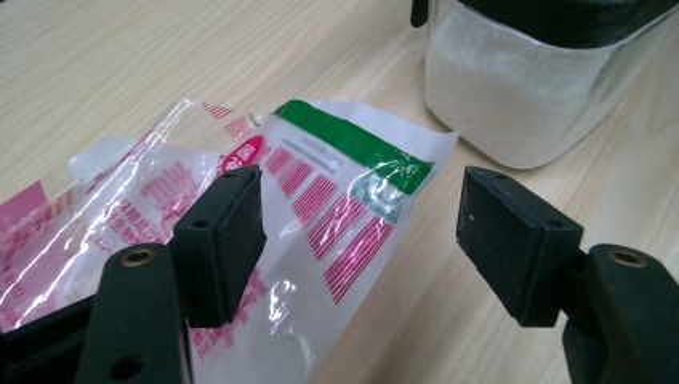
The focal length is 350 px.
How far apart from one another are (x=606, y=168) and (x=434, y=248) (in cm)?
8.7

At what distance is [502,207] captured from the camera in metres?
0.081

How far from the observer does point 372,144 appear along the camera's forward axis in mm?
119

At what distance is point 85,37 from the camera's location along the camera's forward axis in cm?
28.7

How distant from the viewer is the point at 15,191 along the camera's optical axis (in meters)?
0.201

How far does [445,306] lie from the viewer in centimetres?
13.3

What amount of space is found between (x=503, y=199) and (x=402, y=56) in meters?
0.158

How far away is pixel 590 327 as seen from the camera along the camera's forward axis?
62 mm

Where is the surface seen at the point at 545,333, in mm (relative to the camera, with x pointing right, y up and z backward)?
(74, -51, -123)

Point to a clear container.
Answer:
(519, 88)

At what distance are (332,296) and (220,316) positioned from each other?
0.037 meters

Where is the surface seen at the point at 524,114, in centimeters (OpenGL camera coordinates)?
(7.1, 3.0, -13.2)

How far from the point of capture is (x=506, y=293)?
0.264ft

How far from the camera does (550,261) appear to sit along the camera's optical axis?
0.071 m

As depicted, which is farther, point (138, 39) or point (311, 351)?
point (138, 39)

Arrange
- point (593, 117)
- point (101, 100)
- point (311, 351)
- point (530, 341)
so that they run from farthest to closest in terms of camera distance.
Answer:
1. point (101, 100)
2. point (593, 117)
3. point (530, 341)
4. point (311, 351)

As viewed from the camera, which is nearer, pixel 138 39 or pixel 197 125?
pixel 197 125

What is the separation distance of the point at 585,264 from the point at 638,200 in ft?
0.357
